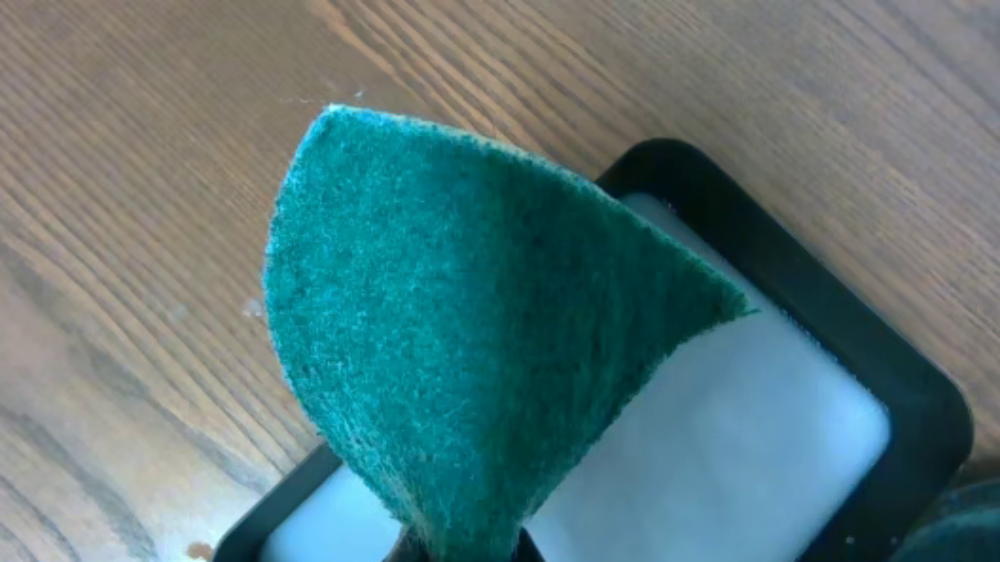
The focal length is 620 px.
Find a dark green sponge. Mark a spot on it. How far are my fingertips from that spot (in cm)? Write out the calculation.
Where the fingertips would meet: at (460, 559), depth ≈ 9.5 cm
Dark green sponge: at (485, 301), depth ≈ 8.0 cm
Ahead = object depth − fingertip depth = 8.0 − 9.5 = -1.5 cm
Right of the fingertips ≈ 0.3 cm
Down from the fingertips ≈ -3.9 cm
Total distance = √(ahead² + right² + down²) = √((-1.5)² + 0.3² + (-3.9)²) = 4.2 cm
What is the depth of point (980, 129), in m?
0.318
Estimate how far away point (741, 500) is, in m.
0.271
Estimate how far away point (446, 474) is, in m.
0.079
